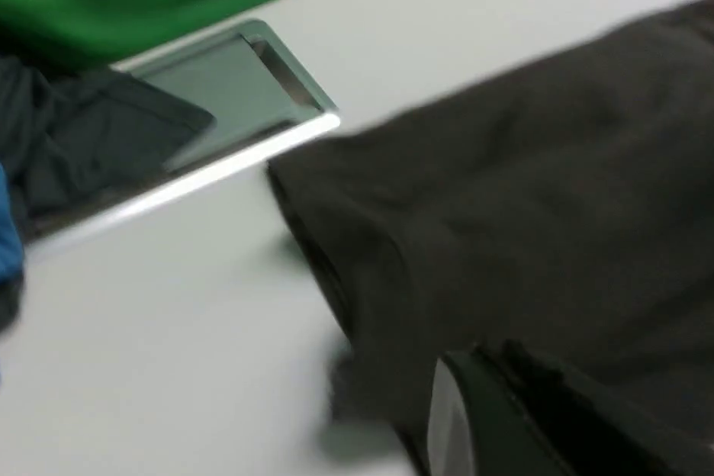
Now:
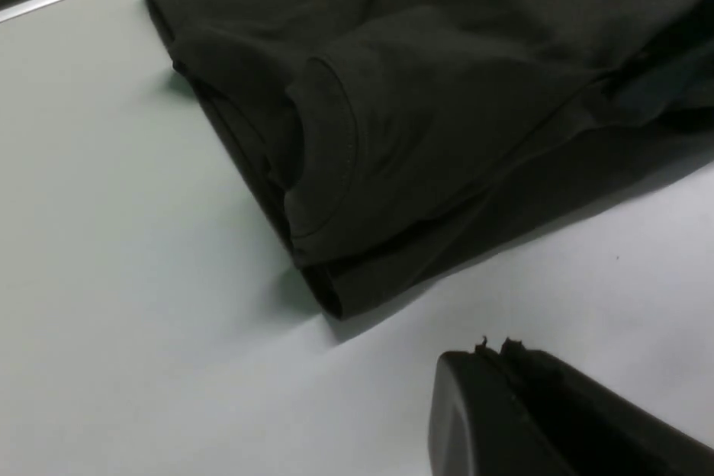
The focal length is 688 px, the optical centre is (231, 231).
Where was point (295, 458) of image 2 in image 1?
out of view
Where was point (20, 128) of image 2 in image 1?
[135, 358]
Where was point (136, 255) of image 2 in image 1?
out of view
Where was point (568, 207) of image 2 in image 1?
out of view
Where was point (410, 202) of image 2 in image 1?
out of view
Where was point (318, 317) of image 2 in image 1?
out of view
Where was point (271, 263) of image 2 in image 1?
out of view
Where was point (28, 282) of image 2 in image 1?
out of view
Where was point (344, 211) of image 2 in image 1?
out of view
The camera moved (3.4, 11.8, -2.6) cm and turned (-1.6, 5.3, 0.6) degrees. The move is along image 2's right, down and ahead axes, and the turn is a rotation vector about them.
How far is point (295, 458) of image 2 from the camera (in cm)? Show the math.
In image 1: out of view, so can't triangulate
Depth ≈ 29.8 cm
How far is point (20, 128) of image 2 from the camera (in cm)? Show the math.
In image 1: (135, 358)
Lens distortion: small
Corrected for the turn = (135, 358) rotated by (1.6, -5.3, -0.6) degrees = (71, 342)
Shift in y = 342 - 128 = 214 px
Pixels from centre = 342 - 231 = 111 px
Depth = (focal length * move down - pixels from centre * move ahead) / shift = (688 * 11.8 - 111 * (-2.6)) / 214 = (8118.4 - (-288.6)) / 214 = 8407 / 214 = 39.3 cm
